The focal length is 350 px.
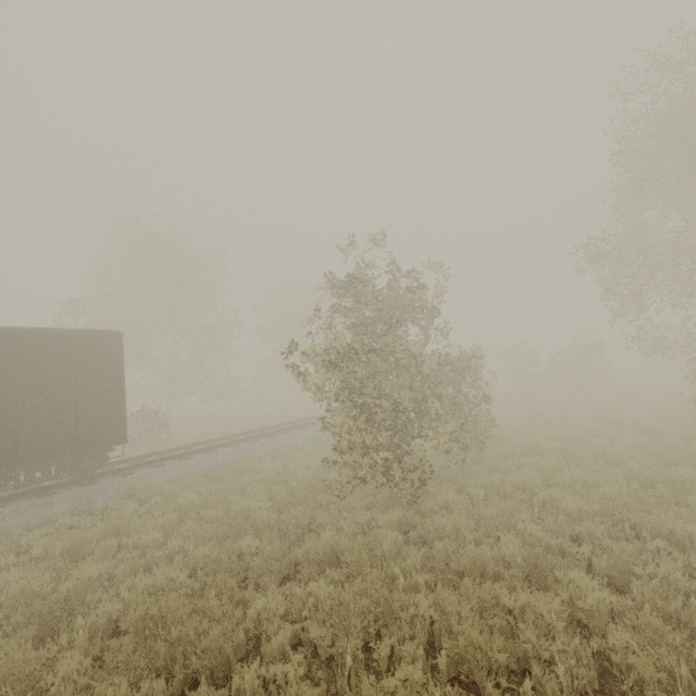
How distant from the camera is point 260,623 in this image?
16.3ft

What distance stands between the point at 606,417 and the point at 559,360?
12.7 metres

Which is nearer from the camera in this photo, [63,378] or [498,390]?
[63,378]

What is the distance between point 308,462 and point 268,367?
2250 cm

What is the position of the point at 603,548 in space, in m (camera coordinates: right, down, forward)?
(4.22, 3.32, 5.76)

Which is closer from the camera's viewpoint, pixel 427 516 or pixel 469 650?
pixel 469 650

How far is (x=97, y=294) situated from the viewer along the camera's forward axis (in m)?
29.5

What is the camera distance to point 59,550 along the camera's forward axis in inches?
269

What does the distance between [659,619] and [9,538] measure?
11.9 meters

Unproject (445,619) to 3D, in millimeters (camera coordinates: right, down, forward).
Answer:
(1244, 3469, 4449)

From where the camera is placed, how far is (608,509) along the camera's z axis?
22.9 feet

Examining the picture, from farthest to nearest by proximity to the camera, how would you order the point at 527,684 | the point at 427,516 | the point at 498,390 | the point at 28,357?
the point at 498,390 → the point at 28,357 → the point at 427,516 → the point at 527,684

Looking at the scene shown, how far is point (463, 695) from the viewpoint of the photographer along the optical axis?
3734 millimetres

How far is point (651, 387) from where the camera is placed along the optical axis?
78.7 ft

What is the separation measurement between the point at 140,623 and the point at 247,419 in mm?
22283

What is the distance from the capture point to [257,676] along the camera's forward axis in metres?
3.92

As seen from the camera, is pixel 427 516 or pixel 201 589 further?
pixel 427 516

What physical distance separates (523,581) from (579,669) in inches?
78.9

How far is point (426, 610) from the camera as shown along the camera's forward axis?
435cm

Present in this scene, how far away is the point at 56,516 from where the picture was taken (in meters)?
9.10

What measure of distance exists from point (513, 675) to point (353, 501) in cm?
502

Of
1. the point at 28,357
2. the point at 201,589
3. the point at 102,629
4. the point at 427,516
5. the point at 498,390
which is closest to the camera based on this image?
the point at 102,629

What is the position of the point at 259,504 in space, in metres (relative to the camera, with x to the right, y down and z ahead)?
(-2.16, 3.80, 8.48)
